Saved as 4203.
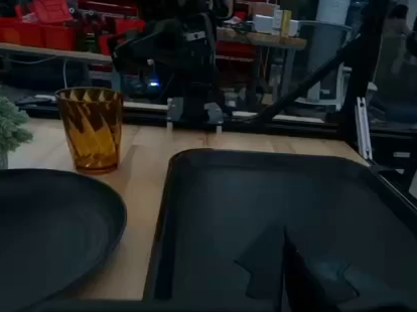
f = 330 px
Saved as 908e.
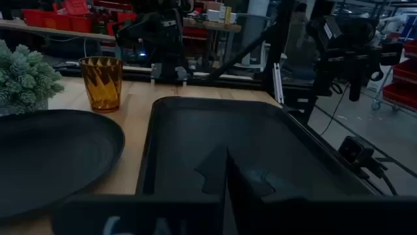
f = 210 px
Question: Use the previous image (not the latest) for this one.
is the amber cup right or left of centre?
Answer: left

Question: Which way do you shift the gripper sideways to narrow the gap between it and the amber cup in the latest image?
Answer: left

